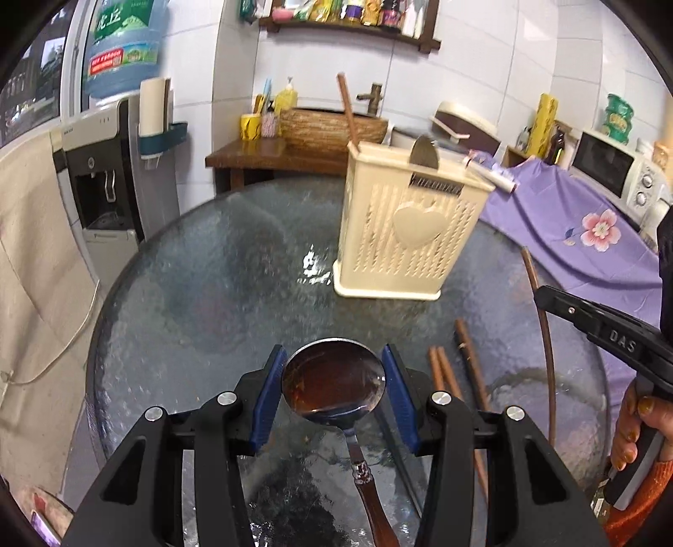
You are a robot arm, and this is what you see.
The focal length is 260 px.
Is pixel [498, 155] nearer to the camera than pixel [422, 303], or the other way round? pixel [422, 303]
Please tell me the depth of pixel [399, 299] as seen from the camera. 30.3 centimeters
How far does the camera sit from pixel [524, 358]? 25.2 centimeters
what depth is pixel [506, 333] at 28.0 centimeters
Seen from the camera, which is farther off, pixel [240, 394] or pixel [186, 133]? pixel [186, 133]
